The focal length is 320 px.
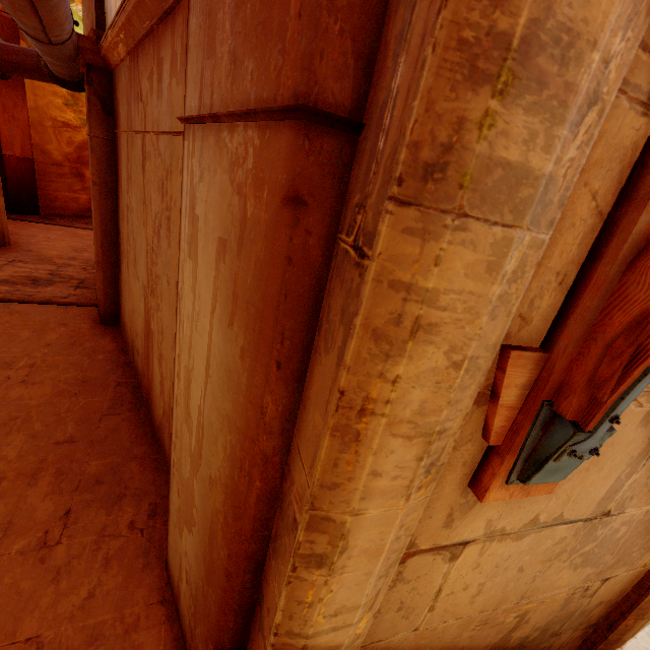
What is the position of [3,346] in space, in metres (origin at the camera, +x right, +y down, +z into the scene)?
(-4.64, 0.31, 4.69)

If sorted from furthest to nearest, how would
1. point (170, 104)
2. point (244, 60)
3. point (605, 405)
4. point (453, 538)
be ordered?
1. point (170, 104)
2. point (453, 538)
3. point (244, 60)
4. point (605, 405)

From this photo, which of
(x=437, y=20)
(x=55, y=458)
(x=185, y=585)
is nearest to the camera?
(x=437, y=20)

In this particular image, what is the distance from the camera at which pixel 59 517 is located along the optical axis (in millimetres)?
2779

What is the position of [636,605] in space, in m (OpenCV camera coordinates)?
(1.99, 1.80, 2.08)

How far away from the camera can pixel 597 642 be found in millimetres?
2271

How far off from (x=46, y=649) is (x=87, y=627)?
8.4 inches

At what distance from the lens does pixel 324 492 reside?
0.75m

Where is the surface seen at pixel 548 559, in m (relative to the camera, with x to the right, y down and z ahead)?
(1.05, 1.10, 1.53)

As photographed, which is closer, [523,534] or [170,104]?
[523,534]

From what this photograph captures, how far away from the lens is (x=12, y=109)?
34.1ft

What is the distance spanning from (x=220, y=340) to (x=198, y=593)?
156cm

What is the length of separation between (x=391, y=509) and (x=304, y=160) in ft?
2.89

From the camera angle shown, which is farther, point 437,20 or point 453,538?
point 453,538

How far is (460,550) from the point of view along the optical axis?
1.25 metres

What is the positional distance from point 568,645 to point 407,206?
3.44 metres

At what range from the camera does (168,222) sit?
105 inches

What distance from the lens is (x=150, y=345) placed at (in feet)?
12.0

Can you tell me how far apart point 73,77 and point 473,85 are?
24.1 feet

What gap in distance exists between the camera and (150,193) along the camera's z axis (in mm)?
3092

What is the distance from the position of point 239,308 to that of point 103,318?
592 cm

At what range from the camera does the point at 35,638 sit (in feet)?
6.87

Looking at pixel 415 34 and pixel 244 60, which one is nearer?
pixel 415 34
